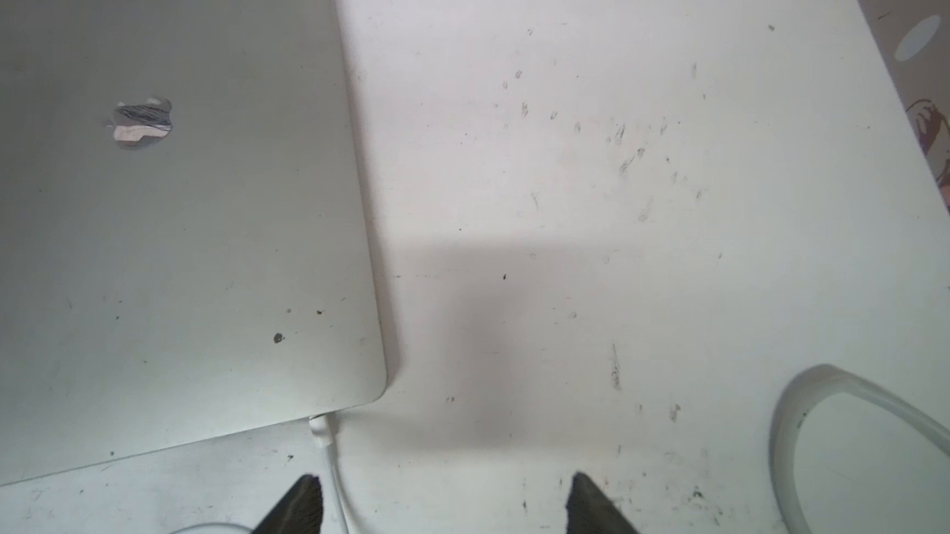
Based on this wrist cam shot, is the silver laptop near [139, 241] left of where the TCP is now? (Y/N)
Y.
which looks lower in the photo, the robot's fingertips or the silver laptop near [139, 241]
The robot's fingertips are lower in the photo.
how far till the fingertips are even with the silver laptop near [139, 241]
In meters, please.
About 0.103 m along the axis.
